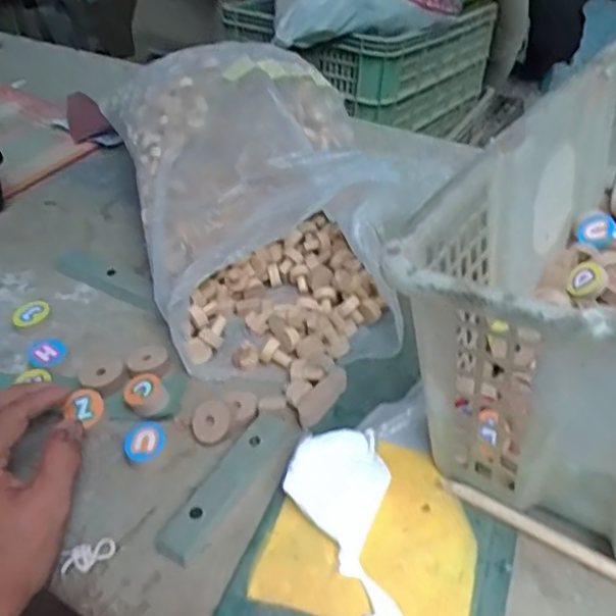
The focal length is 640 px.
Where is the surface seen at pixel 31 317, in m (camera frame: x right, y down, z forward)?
(-0.236, 0.008, 0.544)

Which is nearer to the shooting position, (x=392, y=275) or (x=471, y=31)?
(x=392, y=275)

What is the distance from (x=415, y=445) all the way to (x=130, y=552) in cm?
19.2

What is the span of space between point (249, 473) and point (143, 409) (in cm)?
9.6

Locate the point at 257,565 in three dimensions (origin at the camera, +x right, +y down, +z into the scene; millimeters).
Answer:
(-29, 149, 367)

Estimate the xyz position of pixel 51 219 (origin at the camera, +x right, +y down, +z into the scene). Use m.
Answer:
(-0.283, -0.097, 0.702)

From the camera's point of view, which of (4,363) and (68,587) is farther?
(4,363)

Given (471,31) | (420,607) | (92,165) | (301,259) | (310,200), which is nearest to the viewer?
(420,607)

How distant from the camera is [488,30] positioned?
60.97 inches

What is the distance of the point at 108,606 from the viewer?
36.1 centimetres

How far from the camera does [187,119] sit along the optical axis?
1.823 feet

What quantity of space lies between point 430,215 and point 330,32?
0.979m

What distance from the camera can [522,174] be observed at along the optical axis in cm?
41.0

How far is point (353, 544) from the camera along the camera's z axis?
1.217 ft

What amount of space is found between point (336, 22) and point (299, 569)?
1.064 m

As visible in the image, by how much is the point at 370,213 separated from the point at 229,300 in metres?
0.132

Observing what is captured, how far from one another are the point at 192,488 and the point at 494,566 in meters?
0.189

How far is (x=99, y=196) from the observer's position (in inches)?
28.69

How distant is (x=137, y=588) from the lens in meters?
0.367

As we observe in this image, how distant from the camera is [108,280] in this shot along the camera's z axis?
57.9 centimetres

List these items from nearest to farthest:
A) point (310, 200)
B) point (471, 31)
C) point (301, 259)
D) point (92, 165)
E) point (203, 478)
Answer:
point (203, 478) → point (310, 200) → point (301, 259) → point (92, 165) → point (471, 31)

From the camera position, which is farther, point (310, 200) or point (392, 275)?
point (310, 200)

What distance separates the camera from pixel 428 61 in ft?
4.204
